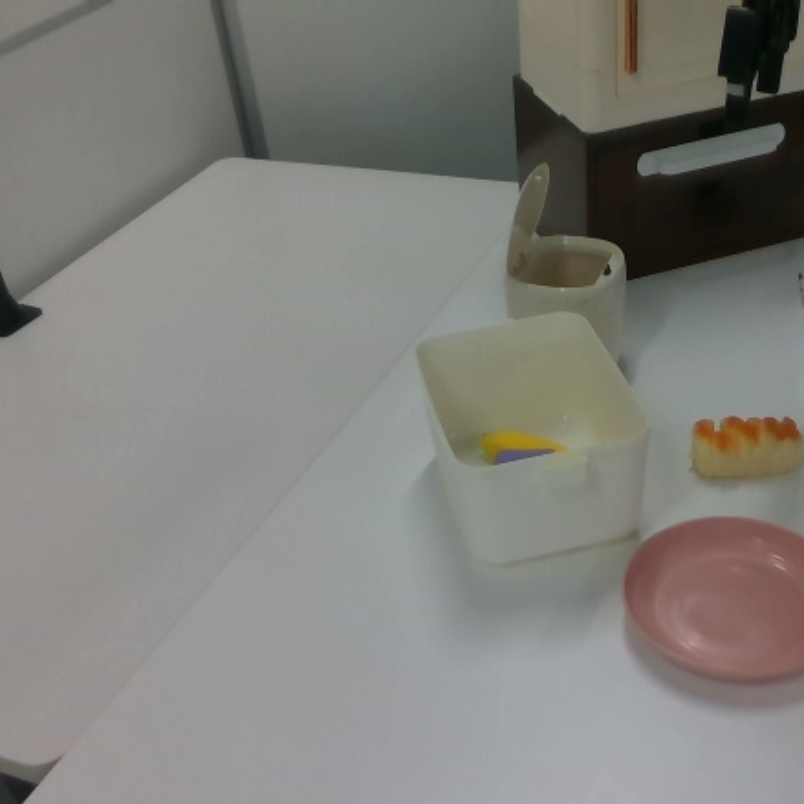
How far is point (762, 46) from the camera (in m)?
1.012
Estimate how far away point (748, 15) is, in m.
0.976
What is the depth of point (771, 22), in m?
1.012
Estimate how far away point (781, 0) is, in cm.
103.3
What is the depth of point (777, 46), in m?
1.088
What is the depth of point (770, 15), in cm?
101.3
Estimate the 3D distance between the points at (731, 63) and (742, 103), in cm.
3.8
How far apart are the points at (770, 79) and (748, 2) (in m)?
0.122
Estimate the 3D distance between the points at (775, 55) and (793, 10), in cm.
4.4
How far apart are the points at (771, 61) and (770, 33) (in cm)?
8.5
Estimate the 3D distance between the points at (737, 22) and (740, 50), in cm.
2.3
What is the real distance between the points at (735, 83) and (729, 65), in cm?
1.8
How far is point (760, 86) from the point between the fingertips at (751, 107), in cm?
4.5
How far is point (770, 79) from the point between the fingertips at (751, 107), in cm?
4.6
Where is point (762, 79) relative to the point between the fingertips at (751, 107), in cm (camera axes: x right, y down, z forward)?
1.6, -3.5, 2.6
